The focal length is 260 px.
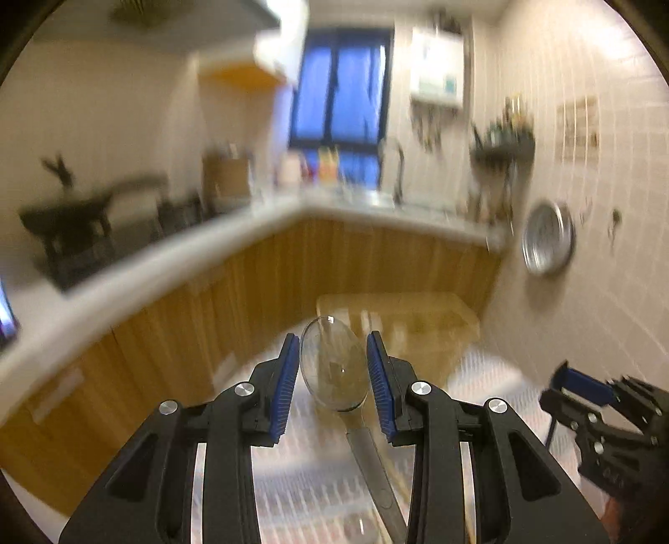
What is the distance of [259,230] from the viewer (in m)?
0.834

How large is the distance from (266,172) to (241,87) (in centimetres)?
62.2

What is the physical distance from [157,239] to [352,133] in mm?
1574

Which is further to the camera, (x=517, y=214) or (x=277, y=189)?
(x=277, y=189)

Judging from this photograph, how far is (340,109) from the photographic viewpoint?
5.239ft

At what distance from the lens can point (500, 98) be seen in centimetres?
109.0

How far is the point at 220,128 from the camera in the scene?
1.214m

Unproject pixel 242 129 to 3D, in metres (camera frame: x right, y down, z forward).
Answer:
(-0.606, -0.967, 1.413)

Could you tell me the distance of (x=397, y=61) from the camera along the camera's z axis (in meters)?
1.277

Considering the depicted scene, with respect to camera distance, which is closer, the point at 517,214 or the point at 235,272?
the point at 235,272

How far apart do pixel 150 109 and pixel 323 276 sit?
48.49 inches

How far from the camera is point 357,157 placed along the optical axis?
170.5cm

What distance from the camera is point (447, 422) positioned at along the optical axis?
0.060 m

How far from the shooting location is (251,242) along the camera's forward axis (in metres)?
0.819

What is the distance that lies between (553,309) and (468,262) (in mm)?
581

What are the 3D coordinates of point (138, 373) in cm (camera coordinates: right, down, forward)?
(-42.0, 20.5, 40.5)

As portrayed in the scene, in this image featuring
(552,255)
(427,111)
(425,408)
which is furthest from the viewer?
(427,111)
